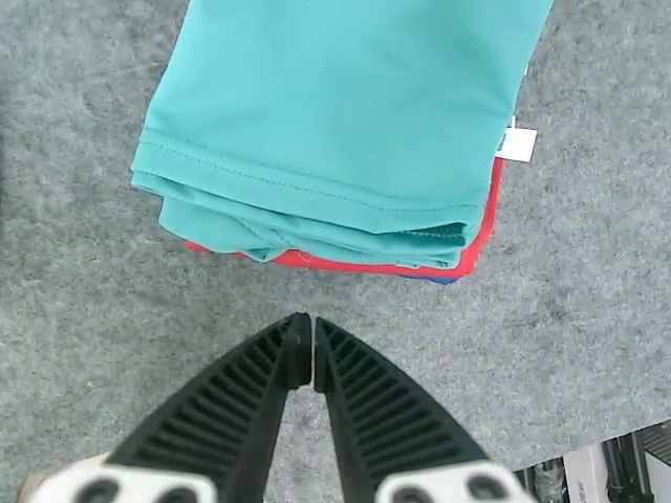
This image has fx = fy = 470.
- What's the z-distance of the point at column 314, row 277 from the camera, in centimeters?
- 27.5 centimeters
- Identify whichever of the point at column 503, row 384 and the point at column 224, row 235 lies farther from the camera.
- the point at column 503, row 384
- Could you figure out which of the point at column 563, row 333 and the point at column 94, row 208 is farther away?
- the point at column 563, row 333
